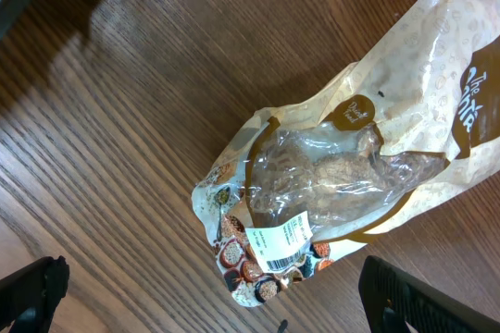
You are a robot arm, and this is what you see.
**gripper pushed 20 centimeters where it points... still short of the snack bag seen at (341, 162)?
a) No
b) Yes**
a)

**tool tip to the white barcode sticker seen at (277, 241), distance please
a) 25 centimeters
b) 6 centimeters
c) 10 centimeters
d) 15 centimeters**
c)

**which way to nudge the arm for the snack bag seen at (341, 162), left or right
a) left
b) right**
b)

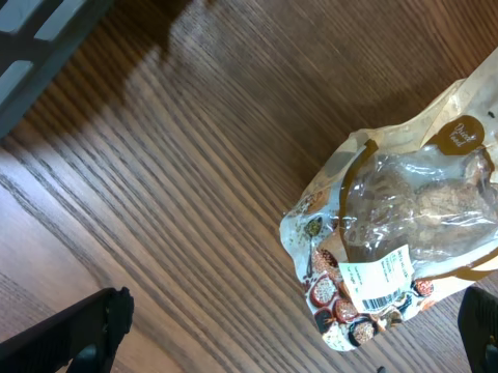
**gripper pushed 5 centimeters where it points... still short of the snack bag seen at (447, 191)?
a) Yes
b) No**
a)

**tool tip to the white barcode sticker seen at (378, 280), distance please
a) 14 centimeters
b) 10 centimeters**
b)

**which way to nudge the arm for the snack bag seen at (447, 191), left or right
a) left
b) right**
b)

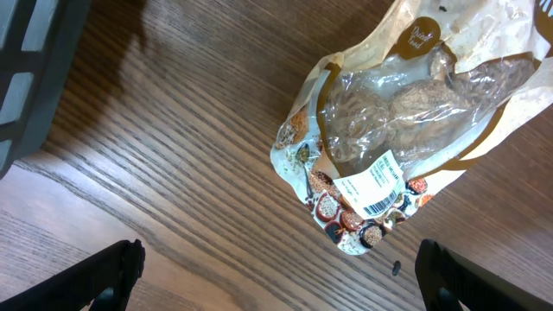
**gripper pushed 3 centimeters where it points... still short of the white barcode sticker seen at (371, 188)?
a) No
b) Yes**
b)

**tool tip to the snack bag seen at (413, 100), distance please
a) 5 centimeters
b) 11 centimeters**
b)

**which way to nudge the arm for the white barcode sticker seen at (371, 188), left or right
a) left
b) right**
b)

